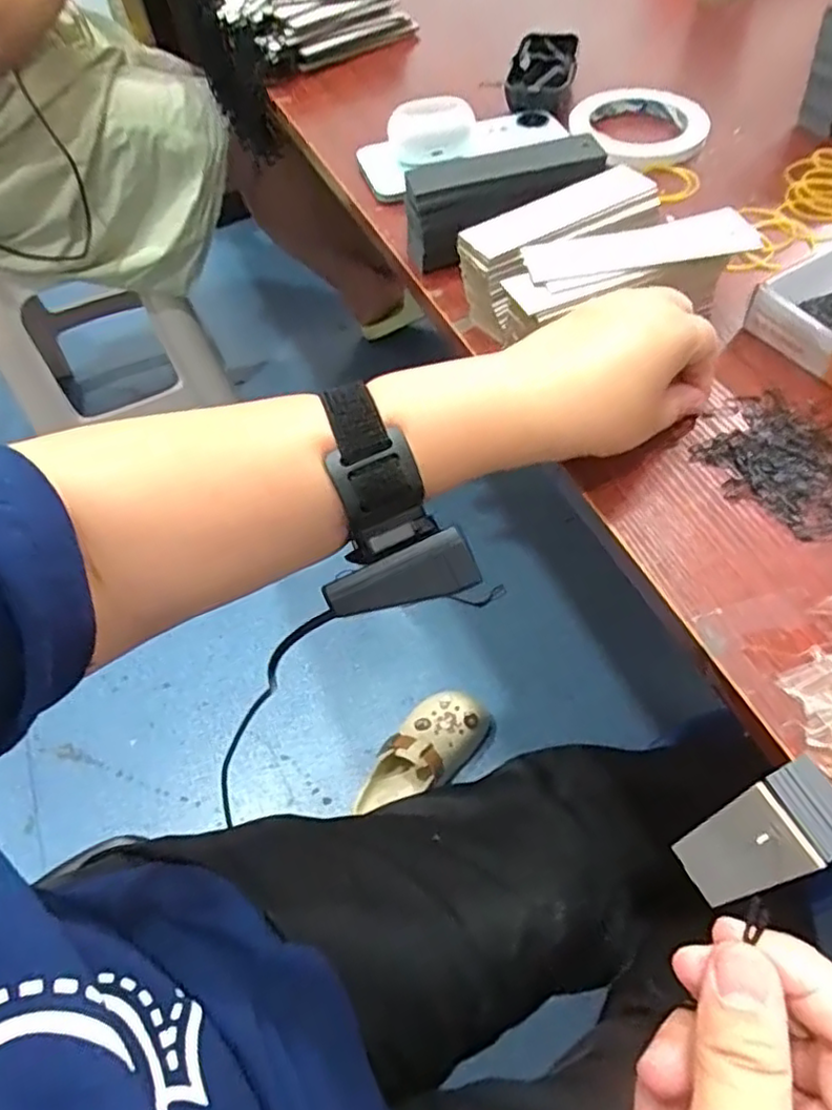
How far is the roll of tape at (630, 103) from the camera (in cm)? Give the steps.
Edge pixels: (568, 127), (710, 127)
Real size ≈ 11.0 cm
Size in the image = 710 − 568 = 142 px
Focal length ≈ 680 px
Depth = focal length × real size ÷ size in the image = 680 × 11.0 ÷ 142 = 52.7 cm
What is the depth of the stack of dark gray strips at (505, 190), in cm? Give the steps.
Edge pixels: (405, 208), (606, 165)
Real size ≈ 13.3 cm
Size in the image = √((606 − 405)² + (208 − 165)²) = 206 px
Depth = focal length × real size ÷ size in the image = 680 × 13.3 ÷ 206 = 43.9 cm
